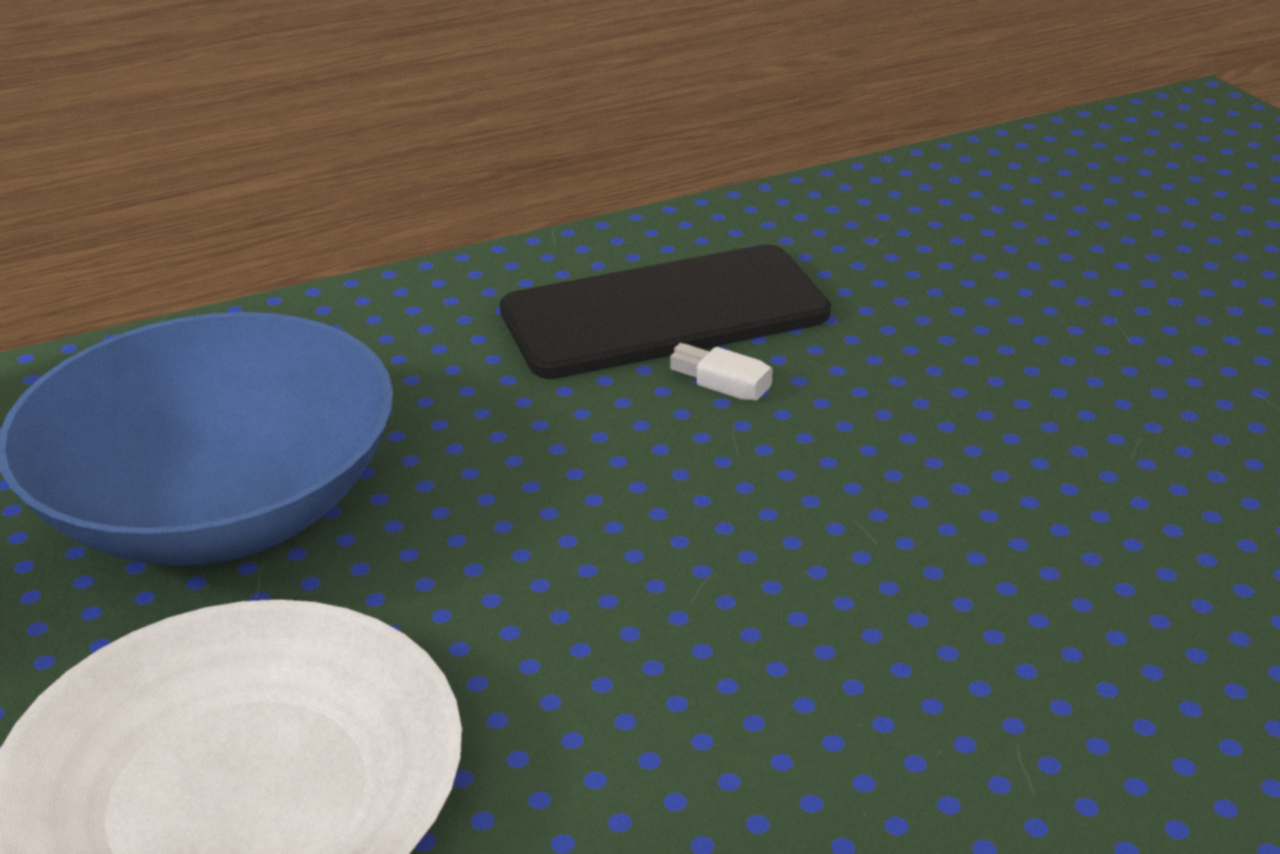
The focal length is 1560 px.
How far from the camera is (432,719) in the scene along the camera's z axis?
0.488 m

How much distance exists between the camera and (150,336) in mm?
633

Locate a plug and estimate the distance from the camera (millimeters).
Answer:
[723,371], 658 millimeters

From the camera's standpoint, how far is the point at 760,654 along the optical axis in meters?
0.534

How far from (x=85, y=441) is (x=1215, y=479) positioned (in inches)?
17.42

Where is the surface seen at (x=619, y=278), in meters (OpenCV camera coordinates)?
(-0.010, -0.069, 0.730)

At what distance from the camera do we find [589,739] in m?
0.504

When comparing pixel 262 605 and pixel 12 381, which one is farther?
pixel 12 381

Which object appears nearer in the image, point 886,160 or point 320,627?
point 320,627

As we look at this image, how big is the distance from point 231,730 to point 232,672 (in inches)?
0.87

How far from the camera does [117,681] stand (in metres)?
0.507

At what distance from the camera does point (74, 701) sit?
498mm

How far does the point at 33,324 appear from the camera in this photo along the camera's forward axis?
202.1 cm

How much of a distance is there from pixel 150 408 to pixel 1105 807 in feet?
1.295

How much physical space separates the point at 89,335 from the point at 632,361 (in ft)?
0.821

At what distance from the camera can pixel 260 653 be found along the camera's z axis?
1.711ft

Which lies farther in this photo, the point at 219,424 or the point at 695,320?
the point at 695,320

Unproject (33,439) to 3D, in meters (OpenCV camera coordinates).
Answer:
(-0.229, 0.005, 0.589)
